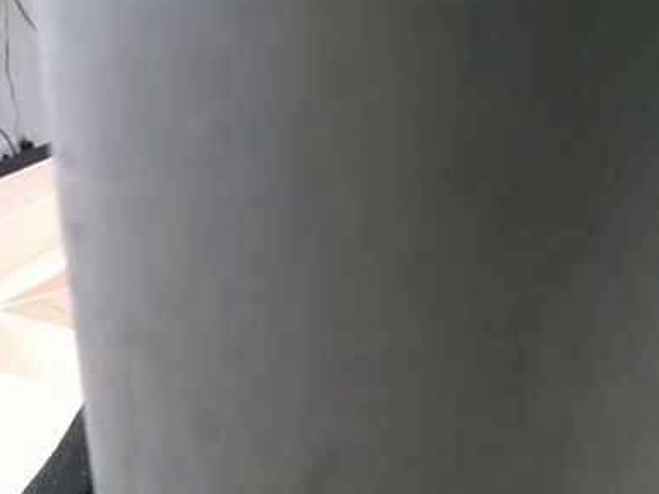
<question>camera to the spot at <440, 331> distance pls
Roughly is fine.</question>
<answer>0.04 m</answer>
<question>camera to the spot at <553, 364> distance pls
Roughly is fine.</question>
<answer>0.05 m</answer>
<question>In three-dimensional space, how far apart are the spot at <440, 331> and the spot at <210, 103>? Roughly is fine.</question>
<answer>0.02 m</answer>
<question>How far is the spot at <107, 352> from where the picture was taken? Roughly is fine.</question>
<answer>0.05 m</answer>
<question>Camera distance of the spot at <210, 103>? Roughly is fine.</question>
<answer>0.04 m</answer>
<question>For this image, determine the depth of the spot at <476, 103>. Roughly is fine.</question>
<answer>0.04 m</answer>
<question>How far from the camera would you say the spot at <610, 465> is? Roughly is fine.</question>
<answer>0.05 m</answer>
